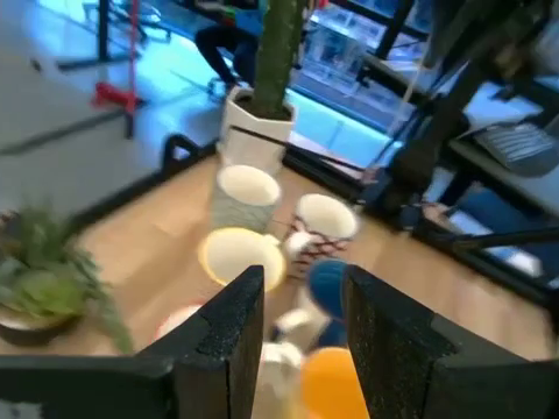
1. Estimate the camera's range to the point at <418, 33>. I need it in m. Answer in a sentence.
Measured from the camera, the point at <418, 33> is 1.328 metres away.
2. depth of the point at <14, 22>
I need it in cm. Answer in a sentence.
Measured from the camera, the point at <14, 22> is 302.2 centimetres away.
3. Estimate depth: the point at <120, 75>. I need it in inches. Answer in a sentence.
Relative to the camera, the point at <120, 75> sits at a depth of 115.1 inches.
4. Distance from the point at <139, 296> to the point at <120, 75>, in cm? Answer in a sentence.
The 3D distance between the point at <120, 75> and the point at <139, 296> comes to 291.9 centimetres.
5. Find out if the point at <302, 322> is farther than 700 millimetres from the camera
no
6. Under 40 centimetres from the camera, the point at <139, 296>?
no
